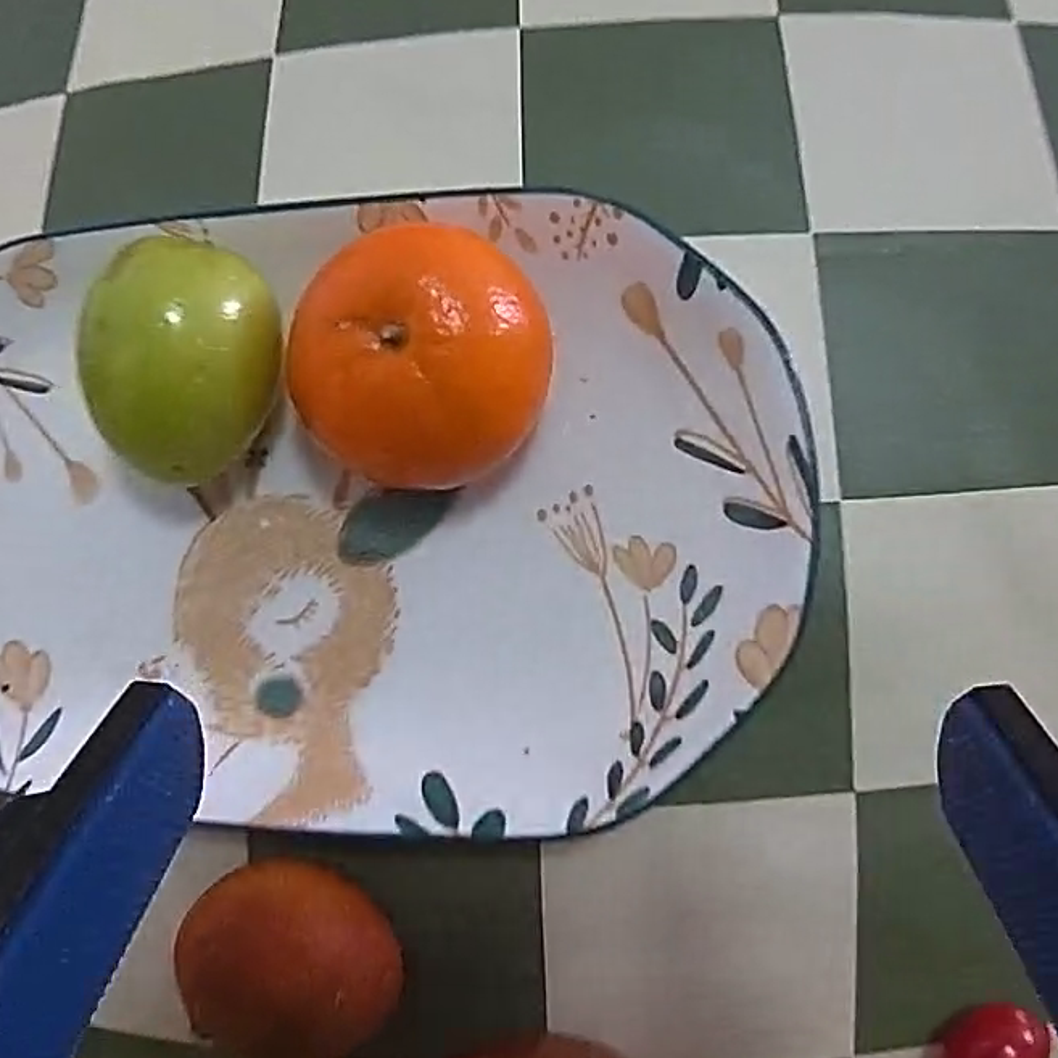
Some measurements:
Could a hand that only just wraps around the patterned plate located at 524,652 manage to wrap around the green apple?
(1) no
(2) yes
(2)
If this photo were flipped upside down, would the small orange located at 416,340 appear above the brownish-red round fruit located at 292,965?
(1) no
(2) yes
(1)
Is the arm less likely to bump nearby things while moving the green apple than while moving the patterned plate located at 524,652?
(1) no
(2) yes
(2)
If you sort the small orange located at 416,340 and the green apple by x ascending, which is at index 0, the small orange located at 416,340 or the green apple?
(1) the green apple
(2) the small orange
(1)
Seen from in front of a backlit sign showing this photo, does the green apple appear to the left or right of the small orange located at 416,340?
(1) left
(2) right
(1)
